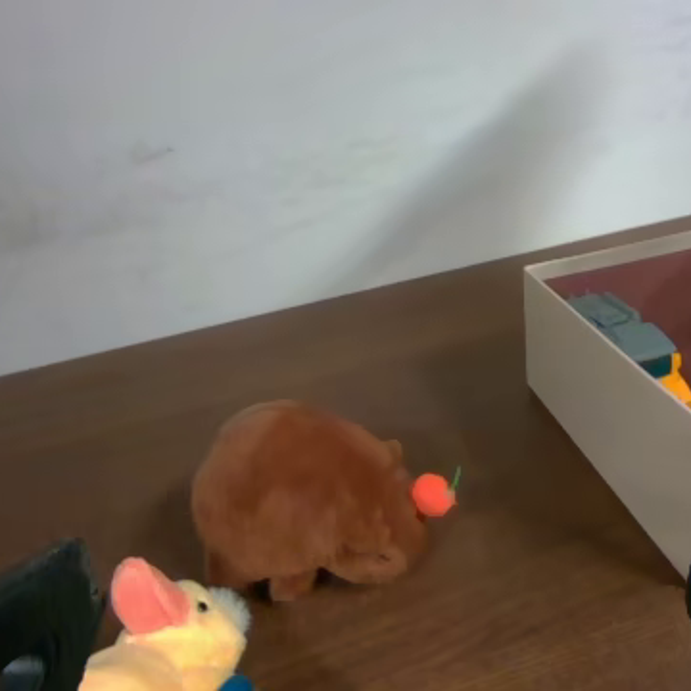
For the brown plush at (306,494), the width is 113 mm.
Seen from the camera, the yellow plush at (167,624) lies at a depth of 247 mm.
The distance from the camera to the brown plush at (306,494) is 283 mm.
